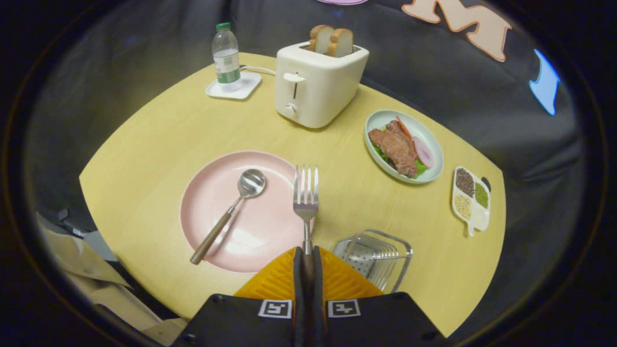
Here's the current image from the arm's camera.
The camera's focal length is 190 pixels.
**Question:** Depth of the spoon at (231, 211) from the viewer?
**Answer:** 25 centimeters

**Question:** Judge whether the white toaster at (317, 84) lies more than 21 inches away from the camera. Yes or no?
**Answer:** no

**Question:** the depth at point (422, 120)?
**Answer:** 46 centimeters

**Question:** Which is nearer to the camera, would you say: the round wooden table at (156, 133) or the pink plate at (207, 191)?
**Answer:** the pink plate

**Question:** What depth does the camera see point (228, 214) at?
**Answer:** 25 centimeters

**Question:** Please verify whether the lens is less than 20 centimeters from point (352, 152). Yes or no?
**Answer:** no

